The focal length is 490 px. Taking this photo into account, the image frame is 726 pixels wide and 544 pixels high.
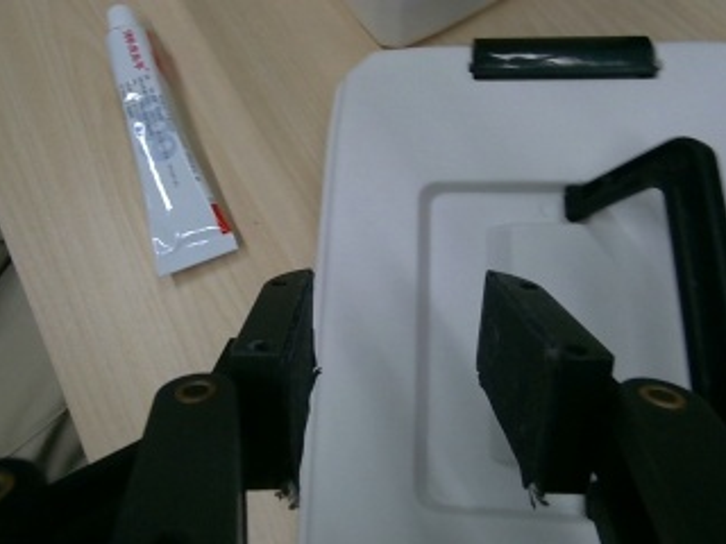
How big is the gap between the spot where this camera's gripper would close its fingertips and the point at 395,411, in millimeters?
62

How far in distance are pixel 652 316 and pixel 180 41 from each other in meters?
0.238

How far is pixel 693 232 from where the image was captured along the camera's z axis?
130mm

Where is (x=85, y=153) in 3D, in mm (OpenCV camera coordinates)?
(-130, -56, 225)

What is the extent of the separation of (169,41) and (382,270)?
0.168 metres

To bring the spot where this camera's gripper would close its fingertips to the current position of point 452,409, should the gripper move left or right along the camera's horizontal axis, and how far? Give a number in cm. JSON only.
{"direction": "right", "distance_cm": 2.4}

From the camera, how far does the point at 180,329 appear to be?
0.652 feet

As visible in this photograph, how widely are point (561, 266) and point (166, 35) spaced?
0.215 meters

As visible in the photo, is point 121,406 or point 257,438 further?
point 121,406

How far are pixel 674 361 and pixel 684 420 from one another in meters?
0.113

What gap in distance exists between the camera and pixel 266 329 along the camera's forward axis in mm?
78

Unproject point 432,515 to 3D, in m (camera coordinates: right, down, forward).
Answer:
(0.021, 0.075, 0.151)

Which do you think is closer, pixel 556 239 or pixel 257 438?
pixel 257 438

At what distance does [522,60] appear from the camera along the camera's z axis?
7.48 inches

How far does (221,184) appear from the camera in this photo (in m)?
0.216

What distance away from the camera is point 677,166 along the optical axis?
13.6 centimetres

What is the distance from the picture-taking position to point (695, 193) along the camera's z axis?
0.428 ft

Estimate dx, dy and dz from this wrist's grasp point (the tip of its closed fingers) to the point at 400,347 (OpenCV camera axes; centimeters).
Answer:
(0.7, 1.9, 5.4)

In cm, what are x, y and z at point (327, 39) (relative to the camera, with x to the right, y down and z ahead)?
(-1.7, -11.1, 23.4)

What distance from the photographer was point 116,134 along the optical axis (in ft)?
0.744

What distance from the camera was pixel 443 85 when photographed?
0.629 feet

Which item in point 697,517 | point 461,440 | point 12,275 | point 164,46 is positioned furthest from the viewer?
point 12,275

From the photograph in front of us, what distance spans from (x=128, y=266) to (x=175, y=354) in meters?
0.046

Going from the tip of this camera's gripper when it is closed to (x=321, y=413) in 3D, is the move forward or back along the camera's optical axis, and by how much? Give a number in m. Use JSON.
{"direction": "forward", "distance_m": 0.048}

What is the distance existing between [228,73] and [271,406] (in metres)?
0.204

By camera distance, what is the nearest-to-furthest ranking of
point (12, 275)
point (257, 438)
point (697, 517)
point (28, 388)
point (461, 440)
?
point (697, 517) → point (257, 438) → point (461, 440) → point (28, 388) → point (12, 275)

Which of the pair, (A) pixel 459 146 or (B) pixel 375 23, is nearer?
(A) pixel 459 146
